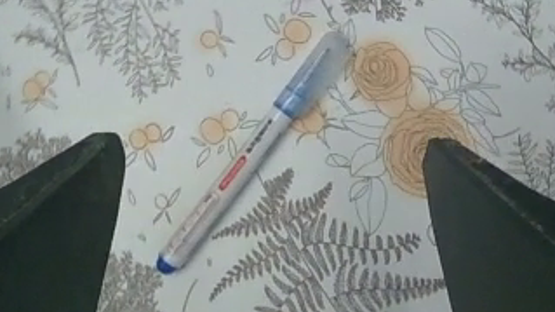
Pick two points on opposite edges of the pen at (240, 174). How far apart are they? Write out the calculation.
Physical span ≈ 13.4 cm
Edges: (166, 273), (345, 37)
Apparent span = √((345 - 166)² + (273 - 37)²) = 296 px
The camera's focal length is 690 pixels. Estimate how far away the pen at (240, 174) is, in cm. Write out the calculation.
Depth = focal length × physical span / apparent span = 690 × 13.4 / 296 = 31.2 cm
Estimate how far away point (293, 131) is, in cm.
31.5
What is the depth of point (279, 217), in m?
0.313
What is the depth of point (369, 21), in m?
0.312
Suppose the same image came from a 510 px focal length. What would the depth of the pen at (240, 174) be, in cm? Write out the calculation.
Depth = focal length × physical span / apparent span = 510 × 13.4 / 296 = 23.1 cm
